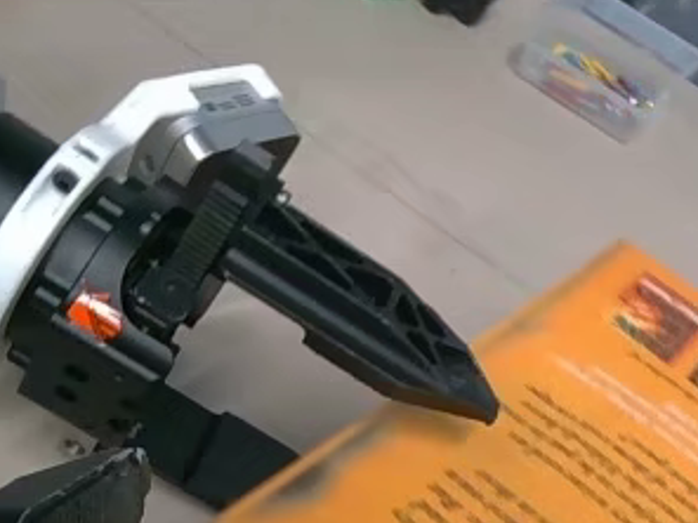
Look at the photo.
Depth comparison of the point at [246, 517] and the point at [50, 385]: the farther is the point at [50, 385].
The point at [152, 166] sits 24.7 cm from the camera.
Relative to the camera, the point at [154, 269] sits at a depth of 23.0 cm.
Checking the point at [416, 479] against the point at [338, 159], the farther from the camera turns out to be the point at [338, 159].
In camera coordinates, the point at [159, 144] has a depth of 24.7 cm.
